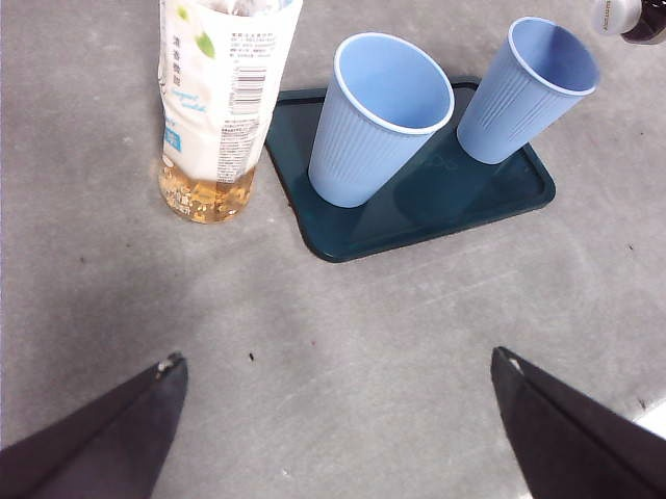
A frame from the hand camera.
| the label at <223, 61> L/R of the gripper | left |
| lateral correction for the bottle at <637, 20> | right: 24.1 centimetres |
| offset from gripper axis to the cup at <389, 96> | right: 3.5 centimetres, then up: 5.5 centimetres |
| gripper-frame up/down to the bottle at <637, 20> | up: 11.3 centimetres |
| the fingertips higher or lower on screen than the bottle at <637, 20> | lower |
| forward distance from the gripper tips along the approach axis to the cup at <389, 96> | 26.5 centimetres |
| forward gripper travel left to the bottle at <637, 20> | 32.3 centimetres |
